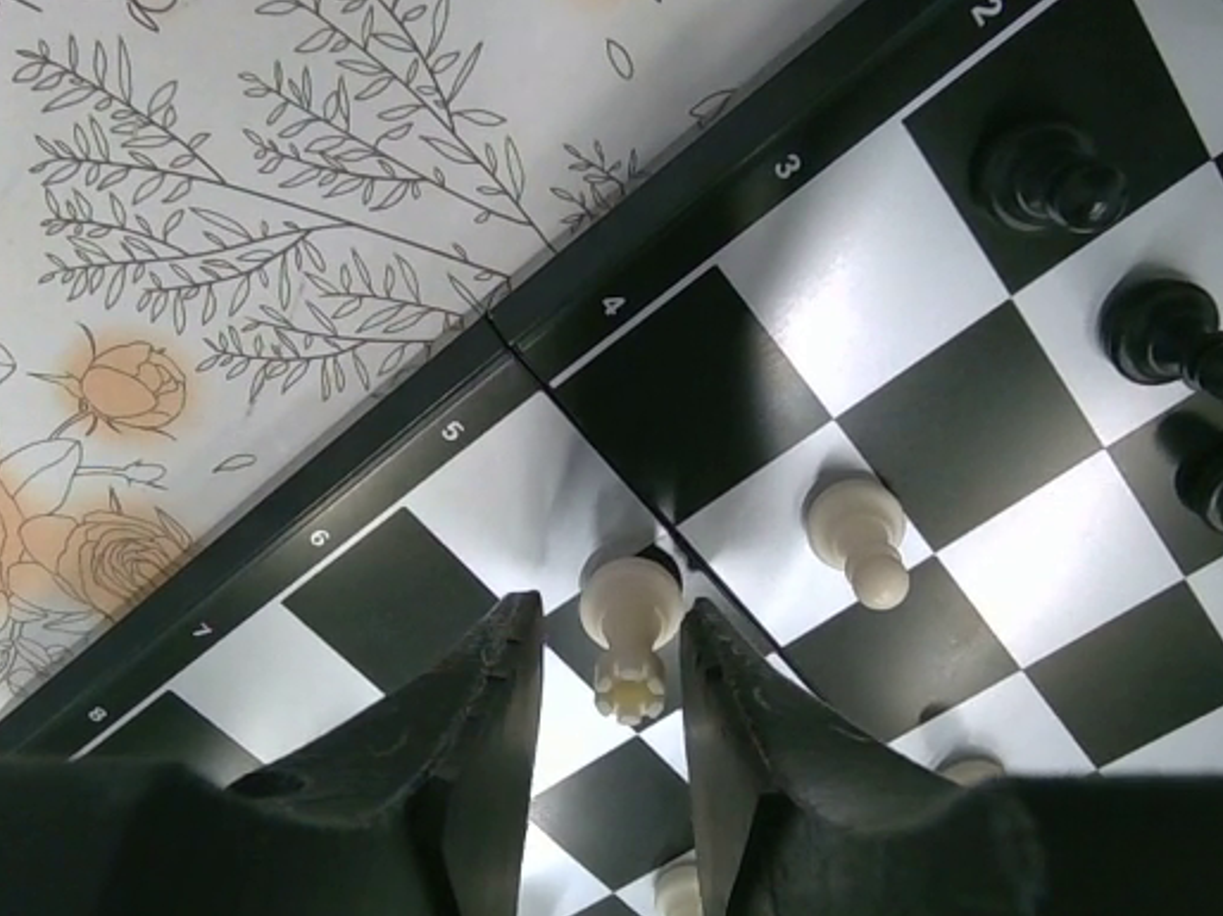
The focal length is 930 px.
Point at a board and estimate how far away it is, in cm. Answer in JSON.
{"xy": [803, 308], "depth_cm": 13.9}
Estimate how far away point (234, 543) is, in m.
0.161
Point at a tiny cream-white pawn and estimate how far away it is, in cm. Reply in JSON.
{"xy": [676, 886], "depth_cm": 19.1}
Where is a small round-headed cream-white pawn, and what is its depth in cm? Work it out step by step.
Position in the image: (857, 522)
Endpoints: (839, 568), (901, 509)
Apparent size = √((901 − 839)² + (568 − 509)²) = 86 px
Real size ≈ 1.4 cm
Distance = focal length × real size ÷ apparent size = 930 × 1.4 ÷ 86 = 15.1 cm
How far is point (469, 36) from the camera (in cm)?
13.8
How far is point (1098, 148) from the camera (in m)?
0.128
